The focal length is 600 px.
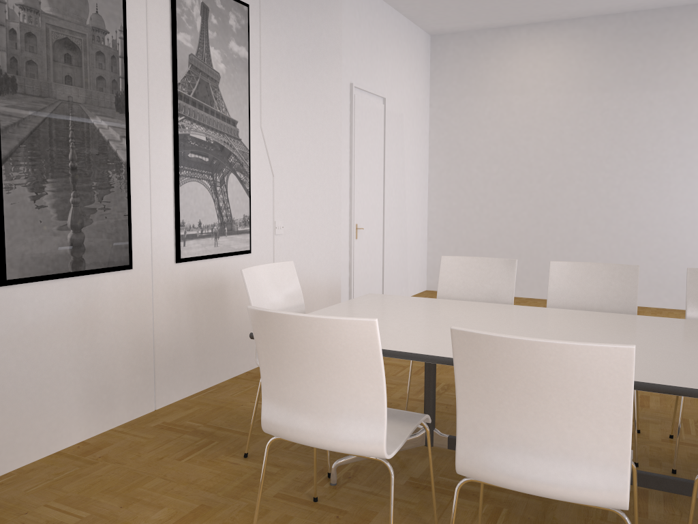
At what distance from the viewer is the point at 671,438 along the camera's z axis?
327 centimetres

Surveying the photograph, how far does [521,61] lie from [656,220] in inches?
102

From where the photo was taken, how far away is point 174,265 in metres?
3.75

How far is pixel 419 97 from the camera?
7966 mm

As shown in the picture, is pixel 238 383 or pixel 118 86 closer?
pixel 118 86

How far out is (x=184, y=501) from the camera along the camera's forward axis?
8.43ft

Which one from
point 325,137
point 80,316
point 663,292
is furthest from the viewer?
point 663,292

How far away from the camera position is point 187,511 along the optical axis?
2.49 meters

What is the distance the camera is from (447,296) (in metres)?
3.76

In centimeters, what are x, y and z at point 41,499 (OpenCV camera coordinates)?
(-131, 107, 257)

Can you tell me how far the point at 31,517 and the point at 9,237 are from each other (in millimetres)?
1213

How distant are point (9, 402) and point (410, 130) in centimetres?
589

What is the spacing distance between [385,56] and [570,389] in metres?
5.92

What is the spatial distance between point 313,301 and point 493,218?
3.61m

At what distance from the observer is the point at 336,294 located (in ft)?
18.8

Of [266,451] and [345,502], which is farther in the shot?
[345,502]

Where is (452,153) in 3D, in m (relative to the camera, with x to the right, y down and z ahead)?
(1.41, -1.31, 8.22)

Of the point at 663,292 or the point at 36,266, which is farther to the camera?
the point at 663,292

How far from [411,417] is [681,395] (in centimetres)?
90

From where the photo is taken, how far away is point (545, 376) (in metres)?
1.60

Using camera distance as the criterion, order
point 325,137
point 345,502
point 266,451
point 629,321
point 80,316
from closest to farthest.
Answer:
point 266,451 → point 345,502 → point 629,321 → point 80,316 → point 325,137

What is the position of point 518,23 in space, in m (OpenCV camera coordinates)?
(2.14, -2.86, 7.65)

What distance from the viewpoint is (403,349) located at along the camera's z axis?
7.43 ft
